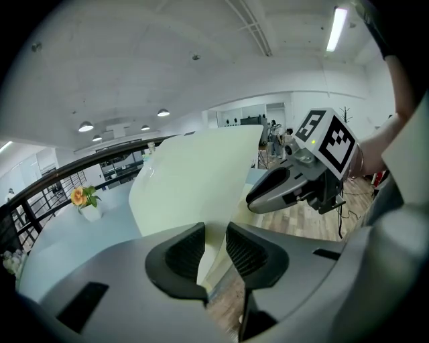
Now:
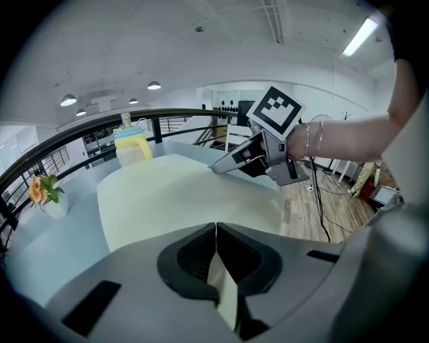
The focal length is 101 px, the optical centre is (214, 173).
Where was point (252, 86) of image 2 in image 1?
[252, 102]
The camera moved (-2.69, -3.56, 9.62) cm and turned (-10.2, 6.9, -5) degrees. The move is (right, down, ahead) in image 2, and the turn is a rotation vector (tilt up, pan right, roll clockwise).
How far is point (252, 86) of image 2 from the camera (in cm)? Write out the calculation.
Match in image 1: (252, 102)
Lens distortion: too large to triangulate
Depth by eye ≈ 350.2 cm
